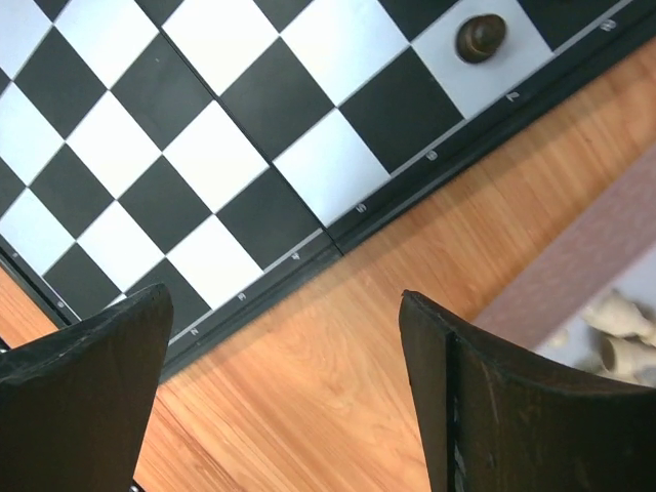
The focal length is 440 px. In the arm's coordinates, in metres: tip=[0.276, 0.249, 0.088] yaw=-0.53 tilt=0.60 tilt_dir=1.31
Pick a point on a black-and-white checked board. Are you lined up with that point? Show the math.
Black-and-white checked board: at (176, 142)
Where the gripper would land if lowered straight down: (309, 250)
Gap right in the picture ~ -0.060 m
Gap up in the picture ~ 0.047 m
Picture right, in the arm's axes = (cos(yaw), sin(yaw)) = (cos(-0.53), sin(-0.53)) = (0.863, -0.506)
Picture up, in the arm's axes = (-sin(yaw), cos(yaw)) = (0.506, 0.863)
Move = gap right * picture right + gap up * picture up = -0.060 * (0.863, -0.506) + 0.047 * (0.506, 0.863) = (-0.028, 0.071) m
Target = tip + move = (0.276, 0.249) + (-0.028, 0.071) = (0.248, 0.320) m
Distance to move = sqrt((-0.028)**2 + 0.071**2) = 0.076 m
Lined up (within 0.02 m)? 0.076 >= 0.02, so no
